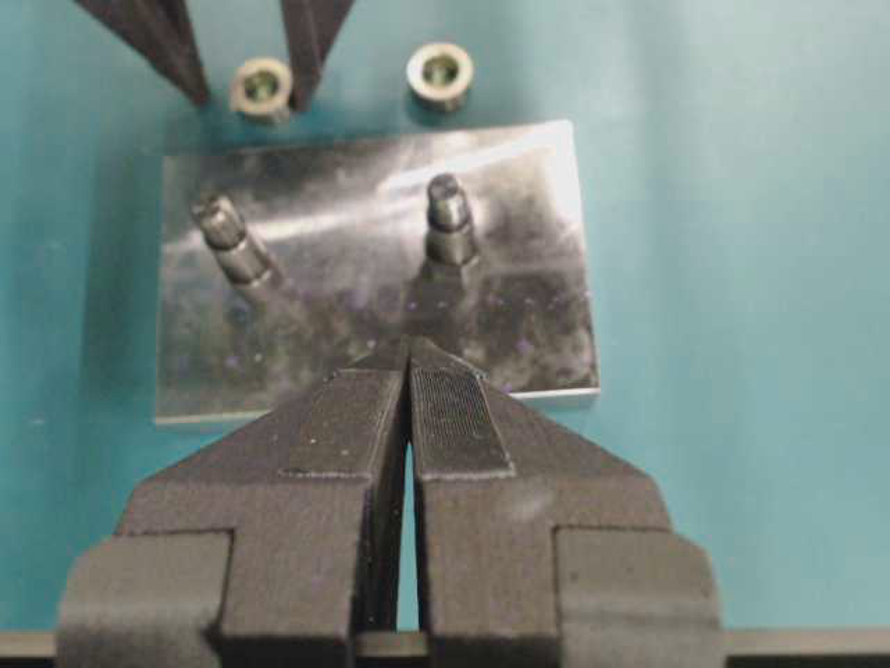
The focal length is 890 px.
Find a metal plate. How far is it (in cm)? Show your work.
Position in the image: (338, 212)
Opposite edges: (161, 288), (585, 257)
Size in pixels = sqrt((585 - 161)**2 + (288 - 257)**2) = 425 px
Physical size ~ 14.8 cm
Depth = focal length * physical size / size in pixels = 890 * 14.8 / 425 = 31.0 cm
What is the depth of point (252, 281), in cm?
29.5
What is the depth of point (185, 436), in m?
0.317
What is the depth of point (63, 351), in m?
0.330
